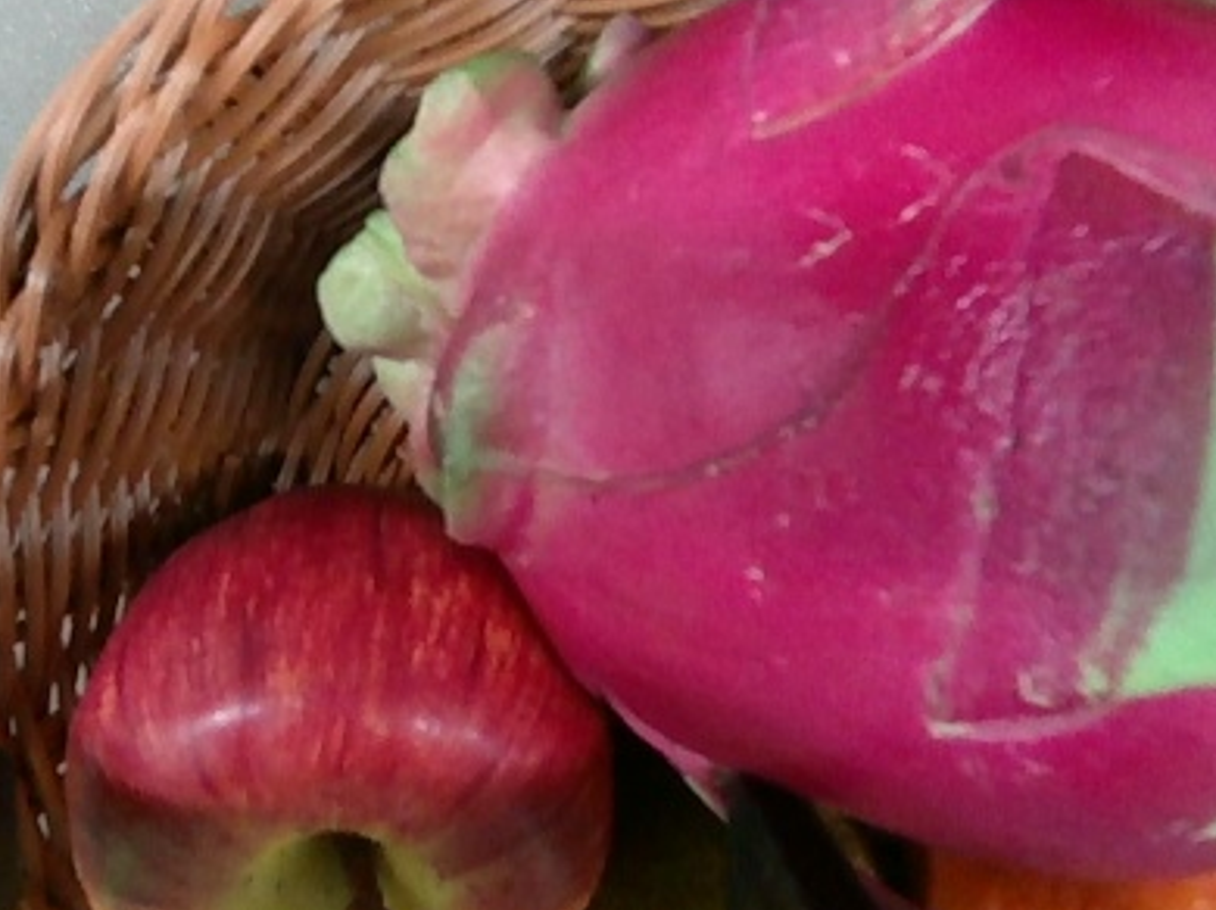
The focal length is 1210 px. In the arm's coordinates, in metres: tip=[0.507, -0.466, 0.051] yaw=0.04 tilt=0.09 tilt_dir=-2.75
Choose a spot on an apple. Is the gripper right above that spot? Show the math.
Apple: pixel (338, 768)
Where the gripper would land: (373, 828)
Gap right in the picture ≈ 0.000 m
Gap up in the picture ≈ 0.019 m
Picture right, in the arm's axes = (cos(yaw), sin(yaw)) = (cos(0.04), sin(0.04)) = (0.999, 0.040)
Picture up, in the arm's axes = (-sin(yaw), cos(yaw)) = (-0.040, 0.999)
Move = gap right × picture right + gap up × picture up = 0.000 × (0.999, 0.040) + 0.019 × (-0.040, 0.999) = (-0.001, 0.019) m
Target = tip + move = (0.507, -0.466) + (-0.001, 0.019) = (0.506, -0.447) m
Distance to move = √((-0.001)² + 0.019²) = 0.019 m
Lined up (within 0.02 m)? 0.019 < 0.02, so yes
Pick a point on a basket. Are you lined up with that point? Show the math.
Basket: pixel (113, 328)
Where the gripper would land: (373, 828)
Gap right in the picture ≈ -0.034 m
Gap up in the picture ≈ 0.068 m
Picture right, in the arm's axes = (cos(yaw), sin(yaw)) = (cos(0.04), sin(0.04)) = (0.999, 0.040)
Picture up, in the arm's axes = (-sin(yaw), cos(yaw)) = (-0.040, 0.999)
Move = gap right × picture right + gap up × picture up = -0.034 × (0.999, 0.040) + 0.068 × (-0.040, 0.999) = (-0.037, 0.067) m
Target = tip + move = (0.507, -0.466) + (-0.037, 0.067) = (0.470, -0.399) m
Distance to move = √((-0.037)² + 0.067²) = 0.077 m
Lined up (within 0.02 m)? 0.077 ≥ 0.02, so no
